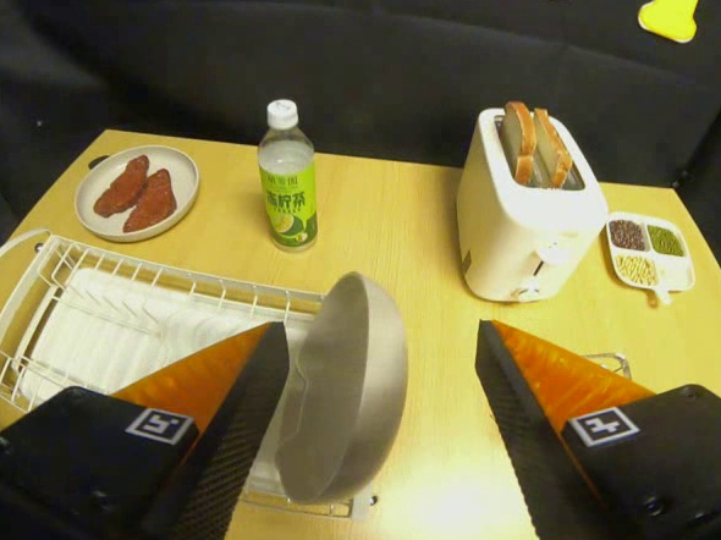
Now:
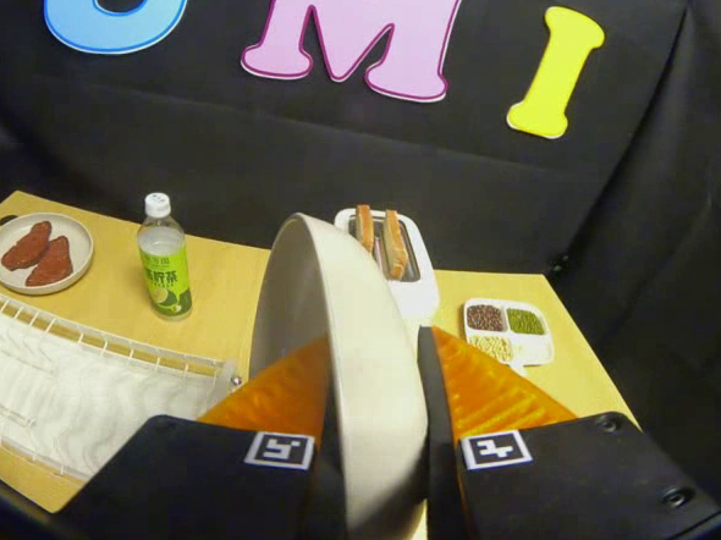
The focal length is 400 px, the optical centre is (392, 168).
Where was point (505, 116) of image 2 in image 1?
[636, 16]
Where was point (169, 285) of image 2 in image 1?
[295, 210]
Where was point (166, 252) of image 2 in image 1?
[292, 170]
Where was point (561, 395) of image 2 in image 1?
[697, 323]
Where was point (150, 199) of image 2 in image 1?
[274, 108]
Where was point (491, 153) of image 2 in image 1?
[624, 54]
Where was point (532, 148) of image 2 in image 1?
[663, 51]
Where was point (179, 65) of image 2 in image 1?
out of view
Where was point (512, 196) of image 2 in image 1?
[644, 105]
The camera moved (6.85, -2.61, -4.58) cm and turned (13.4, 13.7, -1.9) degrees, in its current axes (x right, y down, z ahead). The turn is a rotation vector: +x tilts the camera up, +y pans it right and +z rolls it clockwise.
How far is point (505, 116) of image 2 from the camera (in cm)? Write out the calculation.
Match in image 1: (636, 16)
Lens distortion: too large to triangulate
Depth by eye ~ 73.4 cm
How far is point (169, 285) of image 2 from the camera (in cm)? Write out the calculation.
Match in image 1: (295, 210)
Lens distortion: too large to triangulate
Depth by eye ~ 40.1 cm
